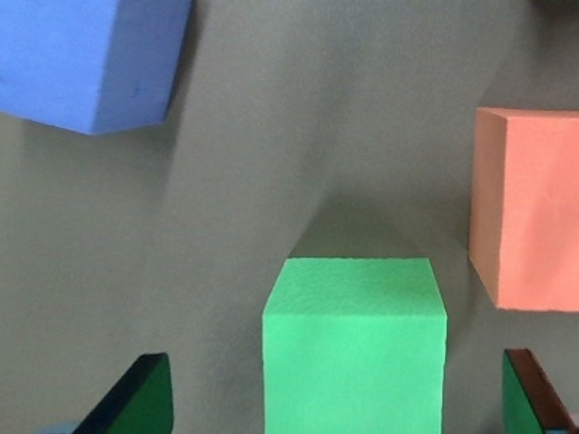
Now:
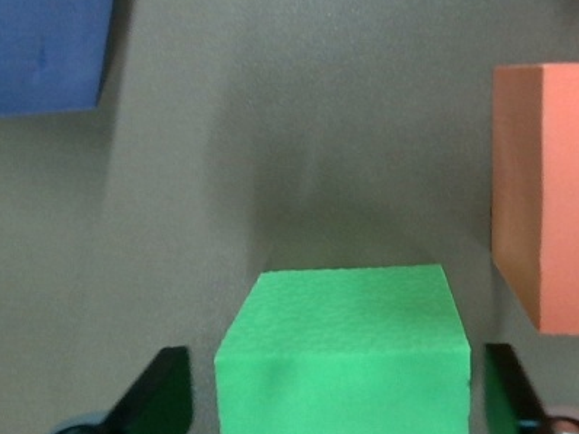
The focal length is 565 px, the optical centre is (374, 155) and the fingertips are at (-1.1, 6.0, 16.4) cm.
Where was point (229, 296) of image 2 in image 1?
[260, 276]
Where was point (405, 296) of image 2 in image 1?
[400, 280]
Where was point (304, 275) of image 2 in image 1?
[321, 262]
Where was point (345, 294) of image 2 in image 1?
[354, 277]
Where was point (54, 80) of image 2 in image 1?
[142, 103]
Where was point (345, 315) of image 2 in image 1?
[355, 291]
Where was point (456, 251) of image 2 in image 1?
[440, 248]
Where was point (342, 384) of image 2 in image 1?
[353, 338]
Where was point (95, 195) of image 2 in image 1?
[157, 191]
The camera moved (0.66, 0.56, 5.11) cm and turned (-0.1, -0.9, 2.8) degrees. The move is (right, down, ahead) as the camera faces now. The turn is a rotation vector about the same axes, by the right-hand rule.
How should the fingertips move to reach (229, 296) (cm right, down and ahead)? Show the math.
Match in image 1: (260, 276)
Lens distortion: small
Without the rotation = (260, 276) rotated by (0.1, 0.9, -2.8) degrees = (275, 280)
Parallax in x = 275 − 229 = 46 px
Pixels from centre = 275 − 374 = -99 px
Depth = (focal length × move right − pixels from centre × move ahead) ÷ parallax = (565 × 0.66 − (-99) × 5.11) ÷ 46 = (372.9 − (-505.89)) ÷ 46 = 878.79 ÷ 46 = 19.1 cm
Right of the camera = (x − centre x) × depth ÷ focal length = (229 − 374) × 19.1 ÷ 565 = -4.9 cm
Down from the camera = (y − centre y) × depth ÷ focal length = (296 − 155) × 19.1 ÷ 565 = 4.8 cm
Offset = (right, down, depth) − fingertips = (-4.9, 4.8, 19.1) − (-1.1, 6.0, 16.4) = (-3.8, -1.2, 2.7) cm
Between the fingers? no
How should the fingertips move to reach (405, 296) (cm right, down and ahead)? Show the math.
Match in image 1: (400, 280)
Lens distortion: small
Without the rotation = (400, 280) rotated by (0.1, 0.9, -2.8) degrees = (415, 277)
Parallax in y = 277 − 296 = -19 px
Pixels from centre = 277 − 155 = 122 px
Depth = (focal length × move down − pixels from centre × move ahead) ÷ parallax = (565 × 0.56 − 122 × 5.11) ÷ (-19) = (316.4 − 623.42) ÷ (-19) = -307.02 ÷ (-19) = 16.2 cm
Right of the camera = (x − centre x) × depth ÷ focal length = (405 − 374) × 16.2 ÷ 565 = 0.9 cm
Down from the camera = (y − centre y) × depth ÷ focal length = (296 − 155) × 16.2 ÷ 565 = 4.0 cm
Offset = (right, down, depth) − fingertips = (0.9, 4.0, 16.2) − (-1.1, 6.0, 16.4) = (2.0, -2.0, -0.2) cm
Between the fingers? no
